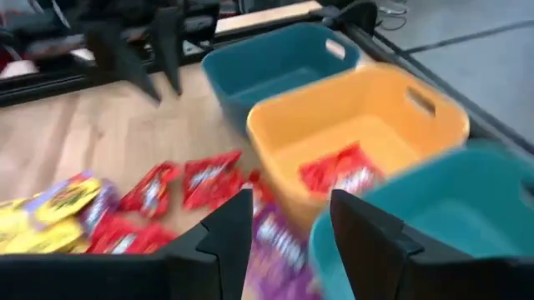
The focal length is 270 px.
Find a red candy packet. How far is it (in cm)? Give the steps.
Position in the image: (344, 171)
Edges: (309, 188), (370, 162)
Size in pixels = √((370 - 309)² + (188 - 162)²) = 66 px
True size ≈ 7.9 cm
Distance from the camera = focal length × true size / size in pixels = 270 × 7.9 / 66 = 32.3 cm
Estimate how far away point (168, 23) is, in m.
0.26
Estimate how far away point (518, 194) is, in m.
0.23
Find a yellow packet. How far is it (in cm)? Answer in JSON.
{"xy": [32, 241], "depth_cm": 27.4}
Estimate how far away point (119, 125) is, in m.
0.43
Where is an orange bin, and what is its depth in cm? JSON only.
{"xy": [371, 107], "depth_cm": 37.0}
